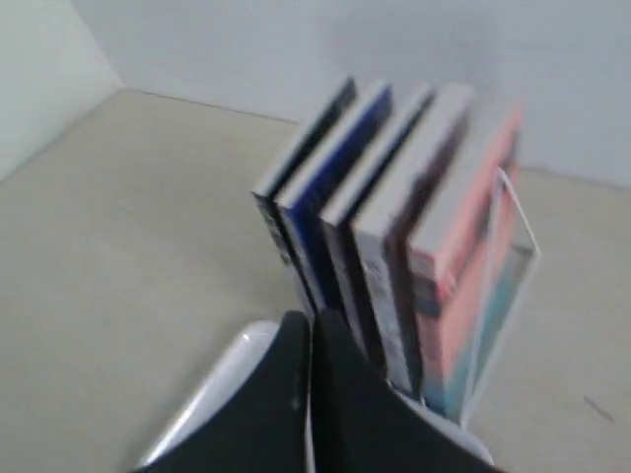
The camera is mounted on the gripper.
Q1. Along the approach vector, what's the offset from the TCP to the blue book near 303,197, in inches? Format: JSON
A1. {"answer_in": 8.2}

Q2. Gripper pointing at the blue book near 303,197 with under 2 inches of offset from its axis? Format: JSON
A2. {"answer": true}

